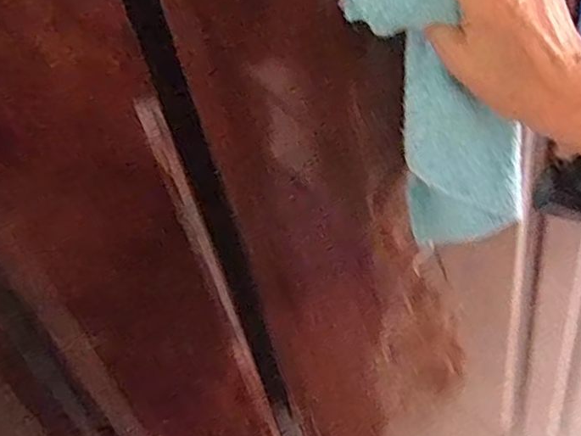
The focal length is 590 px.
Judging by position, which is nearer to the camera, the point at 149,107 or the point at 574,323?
the point at 149,107

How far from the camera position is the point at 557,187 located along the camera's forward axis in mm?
330

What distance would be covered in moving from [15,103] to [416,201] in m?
0.246

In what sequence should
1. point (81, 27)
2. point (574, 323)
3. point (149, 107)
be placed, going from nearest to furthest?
point (81, 27) → point (149, 107) → point (574, 323)

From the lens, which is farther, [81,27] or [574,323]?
[574,323]

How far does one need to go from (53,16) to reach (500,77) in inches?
8.37

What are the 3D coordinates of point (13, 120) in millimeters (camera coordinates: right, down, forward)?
(-116, -44, 289)

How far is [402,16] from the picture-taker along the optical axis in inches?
11.86

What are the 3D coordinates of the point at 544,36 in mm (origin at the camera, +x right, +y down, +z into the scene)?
(135, -97, 287)

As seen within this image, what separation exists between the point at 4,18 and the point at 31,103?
3.8 centimetres

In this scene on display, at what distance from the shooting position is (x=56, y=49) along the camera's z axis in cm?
27.8

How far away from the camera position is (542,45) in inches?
11.35

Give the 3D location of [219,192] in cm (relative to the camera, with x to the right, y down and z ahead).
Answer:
(-3.6, -1.6, 35.2)

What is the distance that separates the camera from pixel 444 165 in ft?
1.184

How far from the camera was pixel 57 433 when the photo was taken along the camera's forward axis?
413 mm

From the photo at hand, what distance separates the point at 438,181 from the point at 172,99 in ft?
0.547

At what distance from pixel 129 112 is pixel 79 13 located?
0.051 metres

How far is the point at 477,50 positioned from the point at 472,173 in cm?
8.5

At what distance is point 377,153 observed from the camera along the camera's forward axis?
418 mm

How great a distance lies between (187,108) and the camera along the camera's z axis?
12.67 inches

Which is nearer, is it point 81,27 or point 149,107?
point 81,27

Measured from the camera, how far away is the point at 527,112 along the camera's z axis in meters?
0.307

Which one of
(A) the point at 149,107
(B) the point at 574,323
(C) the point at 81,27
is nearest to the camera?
(C) the point at 81,27
